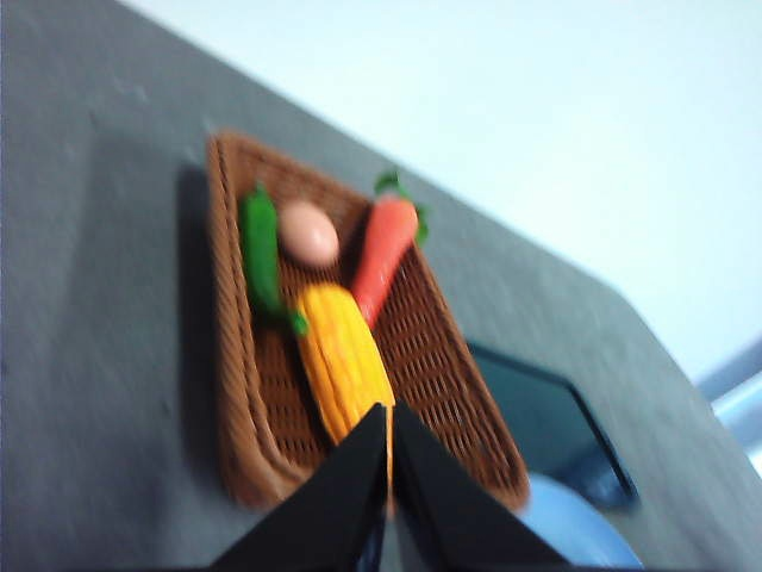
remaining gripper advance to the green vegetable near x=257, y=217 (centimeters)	27.8
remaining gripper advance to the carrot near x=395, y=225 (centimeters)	33.7
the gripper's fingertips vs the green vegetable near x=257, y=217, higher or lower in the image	lower
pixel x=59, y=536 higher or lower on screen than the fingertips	lower
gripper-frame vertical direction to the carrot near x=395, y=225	down
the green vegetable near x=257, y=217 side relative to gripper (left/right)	left
